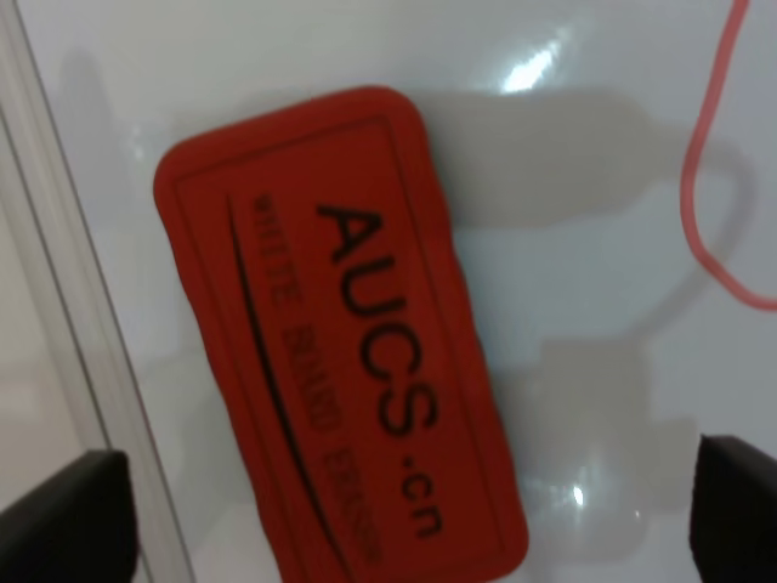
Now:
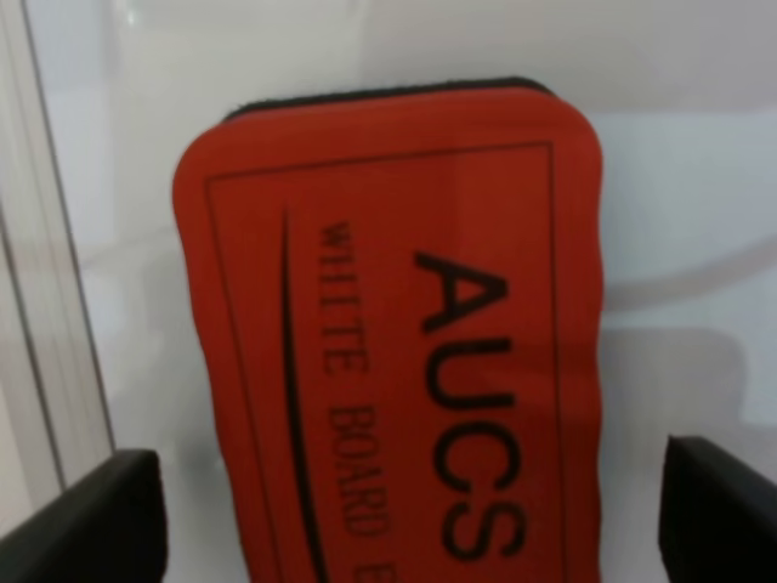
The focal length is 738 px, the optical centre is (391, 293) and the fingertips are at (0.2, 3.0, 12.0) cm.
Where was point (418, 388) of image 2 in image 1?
[338, 305]
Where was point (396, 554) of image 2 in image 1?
[350, 439]
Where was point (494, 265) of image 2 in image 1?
[369, 206]
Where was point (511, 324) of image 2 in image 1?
[390, 246]
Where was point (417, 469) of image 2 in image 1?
[351, 368]
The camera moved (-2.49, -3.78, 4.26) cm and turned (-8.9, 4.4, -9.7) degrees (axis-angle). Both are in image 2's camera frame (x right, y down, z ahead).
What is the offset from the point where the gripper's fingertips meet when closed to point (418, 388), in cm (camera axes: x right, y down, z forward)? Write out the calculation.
Same point in image 1: (338, 305)
Lens distortion: small
Without the rotation = (338, 305) rotated by (8.9, -4.4, 9.7) degrees = (288, 176)
Shift in y = 176 − 388 = -212 px
Pixels from centre = 176 − 293 = -117 px
Depth = (focal length × move down − pixels from centre × move ahead) ÷ shift = (738 × (-3.78) − (-117) × 4.26) ÷ (-212) = (-2789.64 − (-498.42)) ÷ (-212) = -2291.22 ÷ (-212) = 10.8 cm
Right of the camera = (x − centre x) × depth ÷ focal length = (418 − 391) × 10.8 ÷ 738 = 0.4 cm
Down from the camera = (y − centre y) × depth ÷ focal length = (388 − 293) × 10.8 ÷ 738 = 1.4 cm
Offset = (right, down, depth) − fingertips = (0.4, 1.4, 10.8) − (0.2, 3.0, 12.0) = (0.2, -1.6, -1.2) cm
Between the fingers? no
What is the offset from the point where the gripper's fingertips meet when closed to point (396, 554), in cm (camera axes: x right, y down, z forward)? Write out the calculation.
Same point in image 1: (350, 439)
Lens distortion: small
Without the rotation = (350, 439) rotated by (8.9, -4.4, 9.7) degrees = (280, 310)
Shift in y = 310 − 554 = -244 px
Pixels from centre = 310 − 293 = 17 px
Depth = (focal length × move down − pixels from centre × move ahead) ÷ shift = (738 × (-3.78) − 17 × 4.26) ÷ (-244) = (-2789.64 − 72.42) ÷ (-244) = -2862.06 ÷ (-244) = 11.7 cm
Right of the camera = (x − centre x) × depth ÷ focal length = (396 − 391) × 11.7 ÷ 738 = 0.1 cm
Down from the camera = (y − centre y) × depth ÷ focal length = (554 − 293) × 11.7 ÷ 738 = 4.1 cm
Offset = (right, down, depth) − fingertips = (0.1, 4.1, 11.7) − (0.2, 3.0, 12.0) = (-0.1, 1.1, -0.3) cm
Between the fingers? yes
